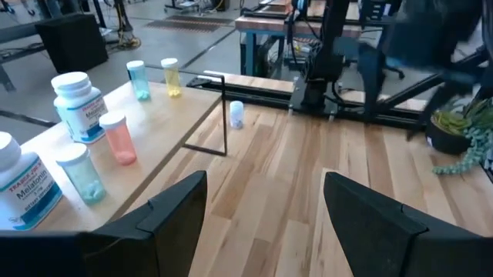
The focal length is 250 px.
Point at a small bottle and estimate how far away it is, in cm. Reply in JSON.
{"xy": [72, 158], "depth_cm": 22.1}
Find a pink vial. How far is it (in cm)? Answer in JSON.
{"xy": [112, 120], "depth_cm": 26.9}
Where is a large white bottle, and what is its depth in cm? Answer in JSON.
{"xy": [29, 189], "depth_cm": 22.3}
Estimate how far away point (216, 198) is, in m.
0.45
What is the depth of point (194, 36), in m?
4.05
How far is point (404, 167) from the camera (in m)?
0.51
